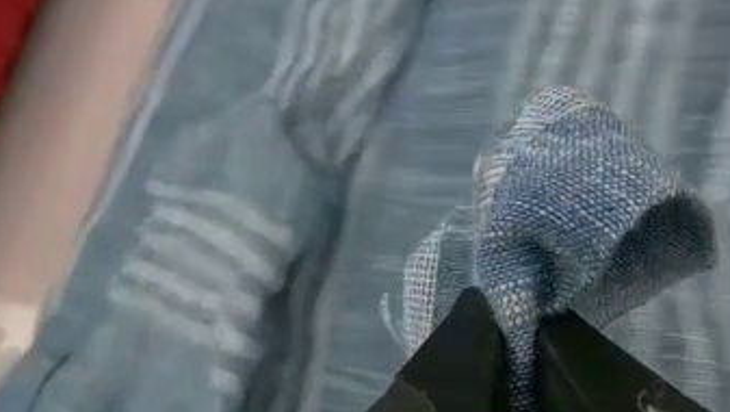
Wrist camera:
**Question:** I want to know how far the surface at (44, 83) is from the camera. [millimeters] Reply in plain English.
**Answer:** The depth of the surface at (44, 83) is 503 mm.

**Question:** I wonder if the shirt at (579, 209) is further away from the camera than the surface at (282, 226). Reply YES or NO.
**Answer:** NO

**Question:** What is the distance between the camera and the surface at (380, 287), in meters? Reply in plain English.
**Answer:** Looking through the camera, the surface at (380, 287) is about 0.298 m away.

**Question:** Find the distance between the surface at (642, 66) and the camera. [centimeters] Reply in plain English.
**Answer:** In camera coordinates, the surface at (642, 66) has a depth of 27.0 cm.

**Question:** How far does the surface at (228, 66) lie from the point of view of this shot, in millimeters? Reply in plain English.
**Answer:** From where the picture was taken, the surface at (228, 66) is about 392 mm away.

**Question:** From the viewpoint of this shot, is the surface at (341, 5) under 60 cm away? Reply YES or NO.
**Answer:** YES

